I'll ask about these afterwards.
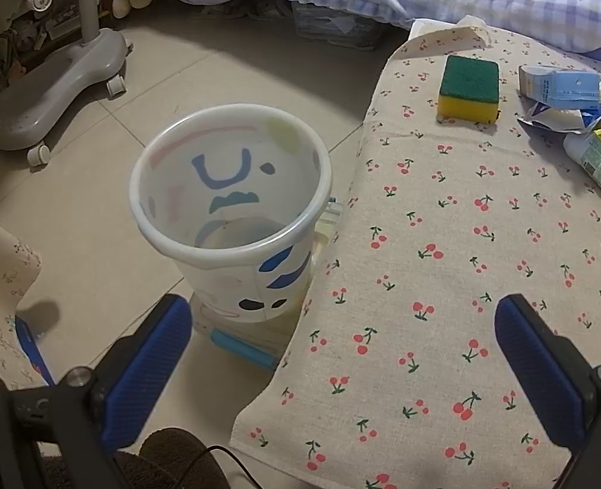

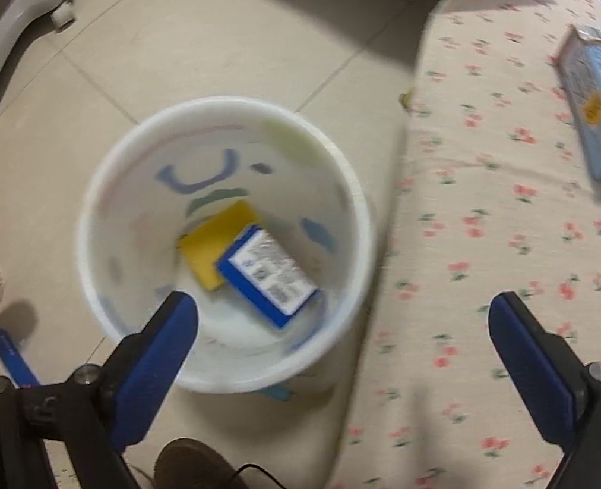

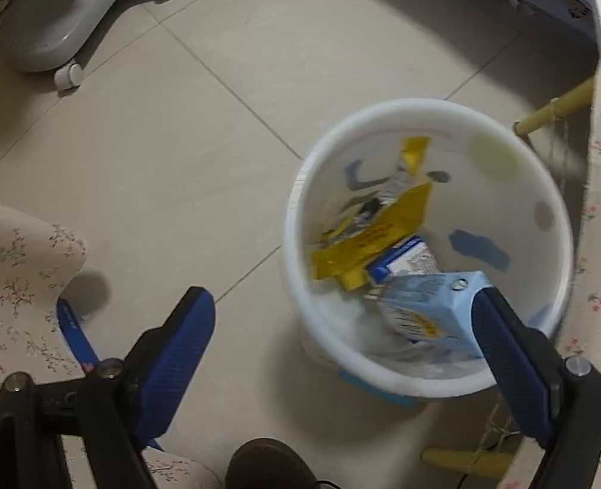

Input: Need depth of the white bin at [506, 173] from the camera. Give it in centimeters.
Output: 22.8
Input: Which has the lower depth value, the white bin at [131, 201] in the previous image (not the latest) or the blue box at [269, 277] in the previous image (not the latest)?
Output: white bin
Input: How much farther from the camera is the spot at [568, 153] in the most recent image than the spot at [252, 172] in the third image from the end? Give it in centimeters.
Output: 8.6
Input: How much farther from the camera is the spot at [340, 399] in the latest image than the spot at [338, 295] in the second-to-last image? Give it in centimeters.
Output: 23.8
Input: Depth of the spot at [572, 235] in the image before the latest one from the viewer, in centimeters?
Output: 18.8
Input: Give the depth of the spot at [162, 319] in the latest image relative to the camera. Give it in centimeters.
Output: 50.3
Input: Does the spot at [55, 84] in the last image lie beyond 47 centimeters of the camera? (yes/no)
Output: Yes.
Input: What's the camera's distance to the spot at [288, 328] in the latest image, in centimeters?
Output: 48.9
